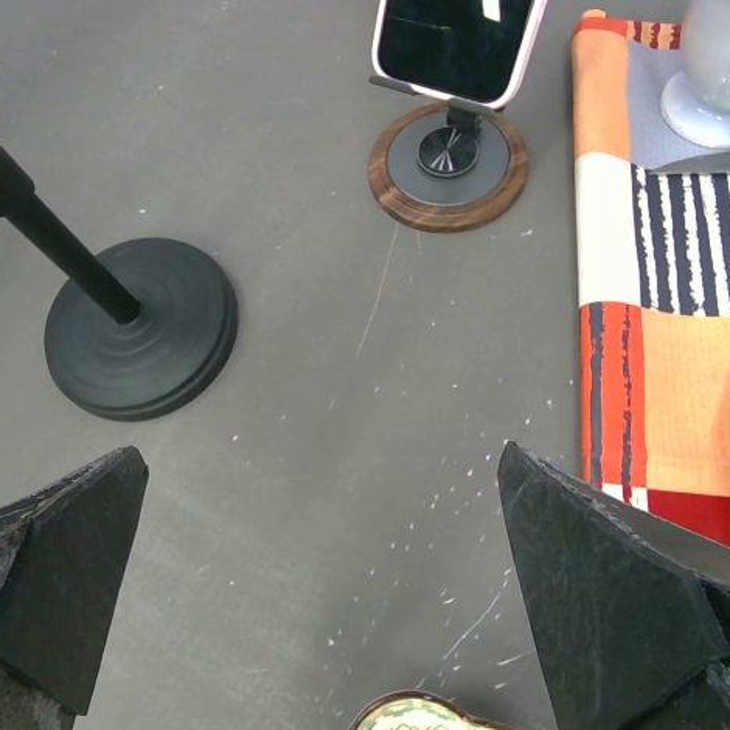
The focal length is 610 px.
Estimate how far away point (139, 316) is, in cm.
33.6
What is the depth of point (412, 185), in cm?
35.4
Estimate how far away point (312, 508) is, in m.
0.301
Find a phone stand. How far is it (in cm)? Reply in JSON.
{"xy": [446, 166], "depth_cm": 35.2}
